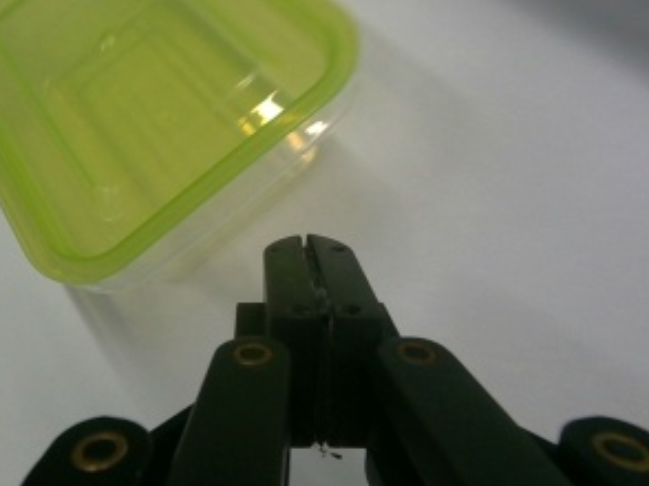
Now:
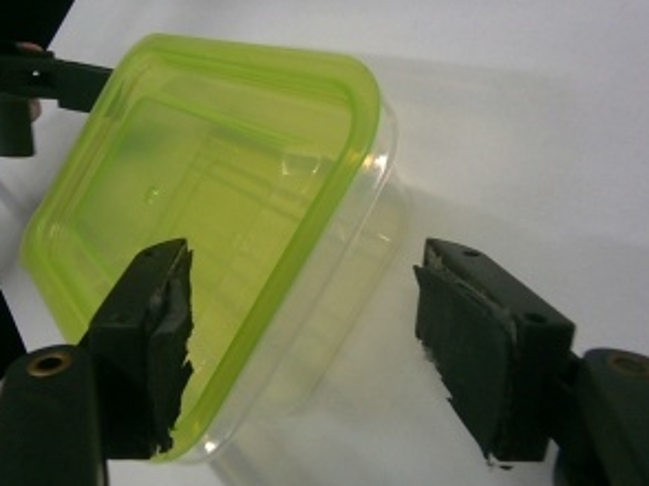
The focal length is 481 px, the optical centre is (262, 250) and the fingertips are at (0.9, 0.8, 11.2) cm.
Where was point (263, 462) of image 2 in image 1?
[130, 313]
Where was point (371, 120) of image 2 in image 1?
[341, 78]
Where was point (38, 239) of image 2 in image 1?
out of view
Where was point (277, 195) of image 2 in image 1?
[224, 104]
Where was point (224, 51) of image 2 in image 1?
out of view
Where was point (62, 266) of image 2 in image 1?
out of view
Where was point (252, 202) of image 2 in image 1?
[198, 99]
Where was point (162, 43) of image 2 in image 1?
out of view
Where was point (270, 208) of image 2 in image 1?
[213, 113]
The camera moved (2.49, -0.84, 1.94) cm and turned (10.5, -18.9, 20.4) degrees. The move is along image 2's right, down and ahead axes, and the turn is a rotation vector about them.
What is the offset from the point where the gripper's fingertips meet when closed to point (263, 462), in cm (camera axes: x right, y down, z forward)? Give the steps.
In image 1: (130, 313)
Lens distortion: small
Corrected for the turn = (130, 313) rotated by (-10.5, 18.9, -20.4) degrees = (333, 417)
Shift in x = 333 - 263 = 70 px
Pixels from centre = 333 - 262 = 71 px
Depth = (focal length * move right - pixels from centre * move ahead) / shift = (481 * 2.49 - 71 * 1.94) / 70 = (1197.69 - 137.74) / 70 = 1059.95 / 70 = 15.1 cm
Right of the camera = (x - centre x) * depth / focal length = (263 - 262) * 15.1 / 481 = 0.0 cm
Down from the camera = (y - centre y) * depth / focal length = (462 - 250) * 15.1 / 481 = 6.7 cm
From the fingertips = (right, down, depth) - fingertips = (0.0, 6.7, 15.1) - (0.9, 0.8, 11.2) = (-0.9, 5.9, 3.9) cm
Between the fingers? no
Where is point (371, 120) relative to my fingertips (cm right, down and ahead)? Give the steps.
In image 1: (341, 78)
Lens distortion: small
Corrected for the turn = (341, 78) rotated by (-10.5, 18.9, -20.4) degrees = (452, 114)
Shift in x = 452 - 371 = 81 px
Pixels from centre = 452 - 262 = 190 px
Depth = (focal length * move right - pixels from centre * move ahead) / shift = (481 * 2.49 - 190 * 1.94) / 81 = (1197.69 - 368.6) / 81 = 829.09 / 81 = 10.2 cm
Right of the camera = (x - centre x) * depth / focal length = (371 - 262) * 10.2 / 481 = 2.3 cm
Down from the camera = (y - centre y) * depth / focal length = (120 - 250) * 10.2 / 481 = -2.8 cm
From the fingertips = (right, down, depth) - fingertips = (2.3, -2.8, 10.2) - (0.9, 0.8, 11.2) = (1.4, -3.6, -1.0) cm
Between the fingers? no
